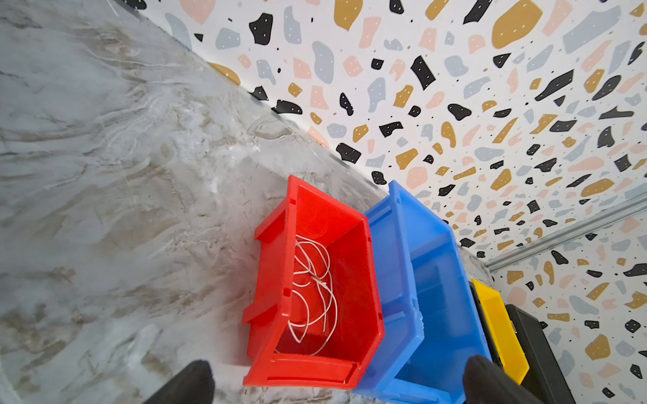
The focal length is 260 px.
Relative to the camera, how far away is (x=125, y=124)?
28.2 cm

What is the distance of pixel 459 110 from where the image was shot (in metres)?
0.485

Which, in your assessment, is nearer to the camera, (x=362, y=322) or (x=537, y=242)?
(x=362, y=322)

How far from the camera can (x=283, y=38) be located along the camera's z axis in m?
0.397

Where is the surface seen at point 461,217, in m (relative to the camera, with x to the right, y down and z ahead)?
(0.383, 0.043, 0.699)

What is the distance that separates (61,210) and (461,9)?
0.497 m

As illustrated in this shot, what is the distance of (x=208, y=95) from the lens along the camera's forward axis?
38.0 cm

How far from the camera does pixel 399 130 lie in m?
0.515

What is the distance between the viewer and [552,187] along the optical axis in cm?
61.6

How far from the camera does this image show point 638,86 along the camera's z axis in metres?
0.445

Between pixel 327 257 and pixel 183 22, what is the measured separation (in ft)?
1.166

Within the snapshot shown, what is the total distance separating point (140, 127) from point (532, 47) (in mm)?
552

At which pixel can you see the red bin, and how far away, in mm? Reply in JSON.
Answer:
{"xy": [369, 286], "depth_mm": 278}

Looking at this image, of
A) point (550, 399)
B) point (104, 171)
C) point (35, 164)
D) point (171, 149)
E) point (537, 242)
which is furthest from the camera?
point (537, 242)

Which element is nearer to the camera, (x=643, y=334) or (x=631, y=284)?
(x=643, y=334)

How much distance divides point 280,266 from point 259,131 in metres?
0.243

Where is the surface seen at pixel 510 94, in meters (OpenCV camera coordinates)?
(0.335, -0.179, 0.462)

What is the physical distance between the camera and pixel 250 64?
421 mm
